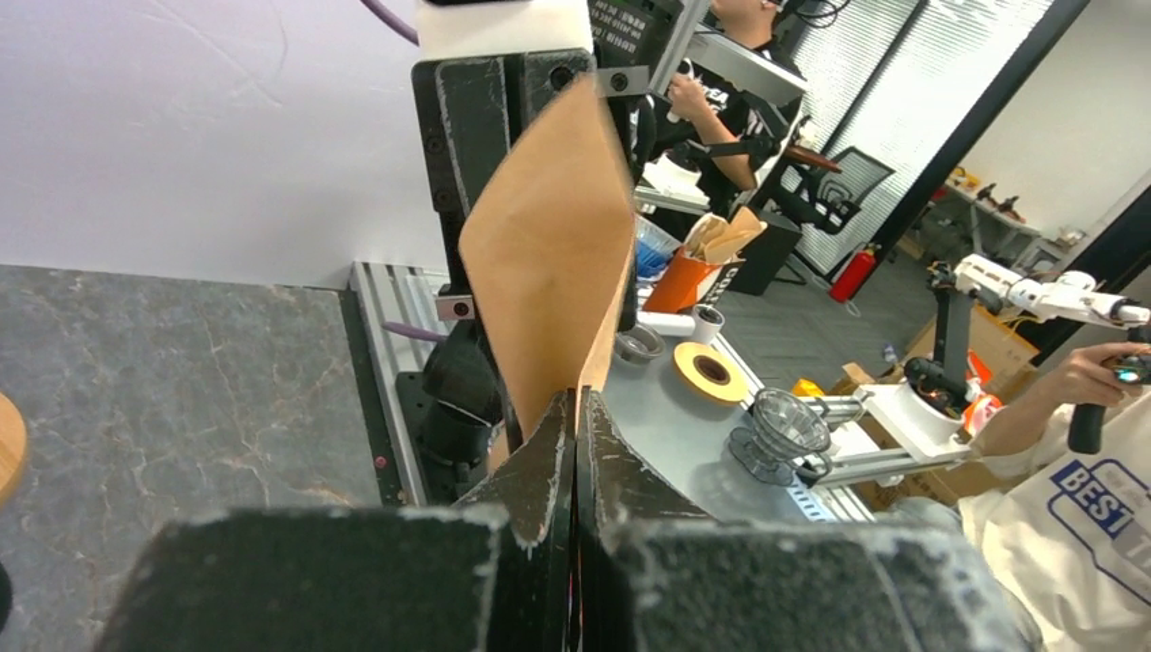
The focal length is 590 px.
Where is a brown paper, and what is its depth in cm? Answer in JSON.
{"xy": [563, 258], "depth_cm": 13.1}
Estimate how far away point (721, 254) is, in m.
0.87
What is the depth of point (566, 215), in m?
0.13
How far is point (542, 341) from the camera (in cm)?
13.7
